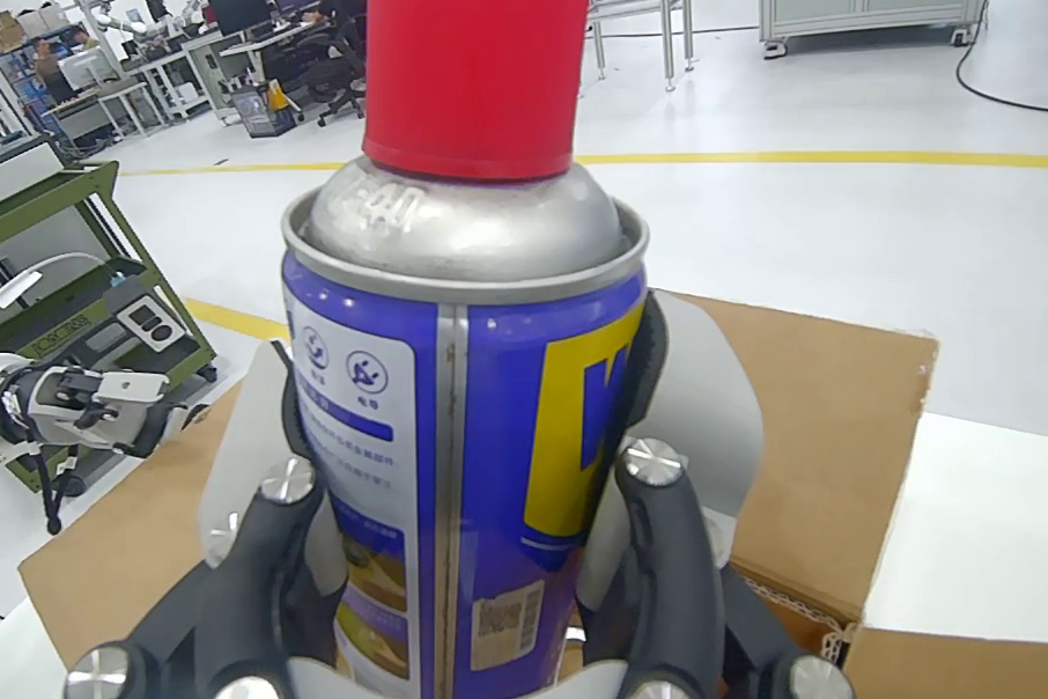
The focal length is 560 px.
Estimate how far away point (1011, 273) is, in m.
1.32
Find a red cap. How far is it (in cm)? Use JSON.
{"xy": [473, 43], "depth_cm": 7.3}
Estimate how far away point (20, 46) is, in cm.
401.0
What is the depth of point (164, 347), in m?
1.71
